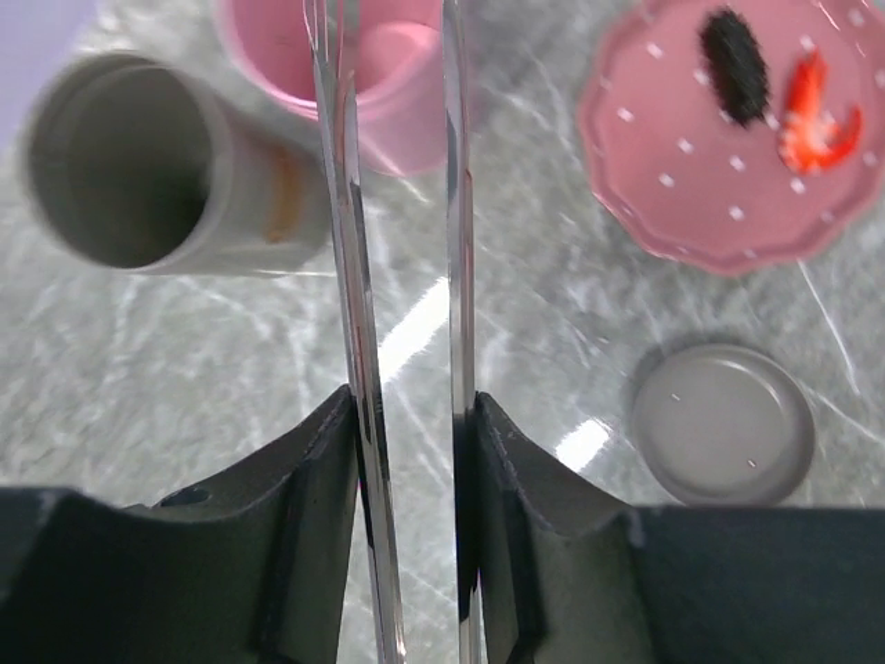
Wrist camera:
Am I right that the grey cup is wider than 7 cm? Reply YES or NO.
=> YES
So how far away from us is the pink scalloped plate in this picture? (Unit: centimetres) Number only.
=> 36
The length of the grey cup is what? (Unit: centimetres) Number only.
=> 17
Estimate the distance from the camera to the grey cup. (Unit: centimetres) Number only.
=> 34
